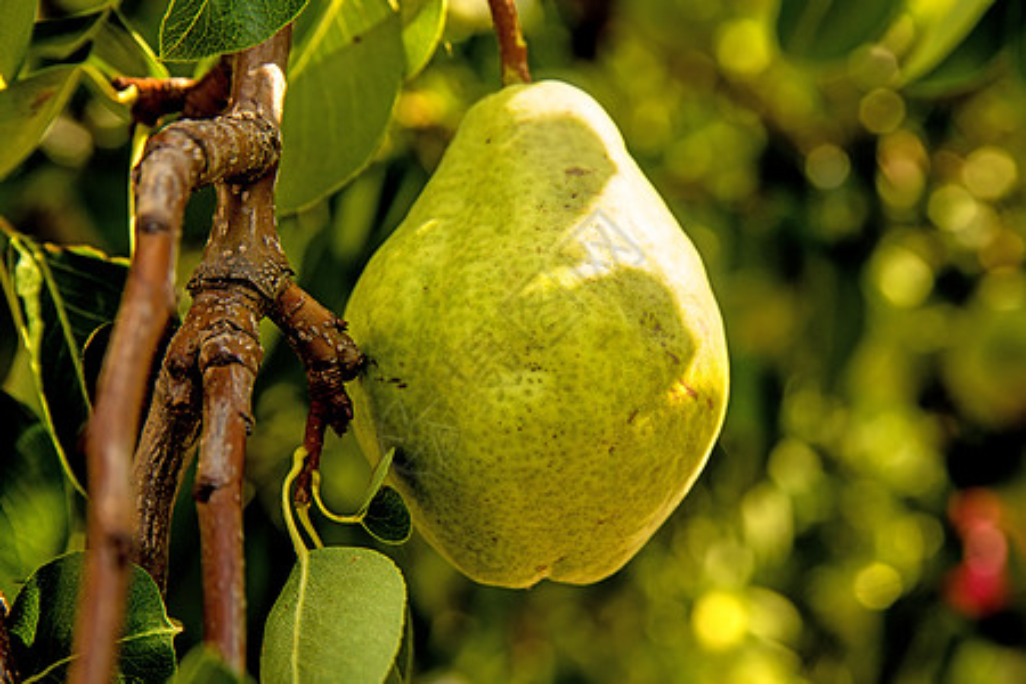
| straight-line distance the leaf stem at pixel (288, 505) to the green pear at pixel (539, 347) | 5.5 centimetres. |
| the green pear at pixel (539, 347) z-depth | 33.9 centimetres. |
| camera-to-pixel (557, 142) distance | 37.8 centimetres. |
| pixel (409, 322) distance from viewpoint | 35.2 centimetres. |
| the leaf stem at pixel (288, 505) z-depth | 33.1 centimetres. |
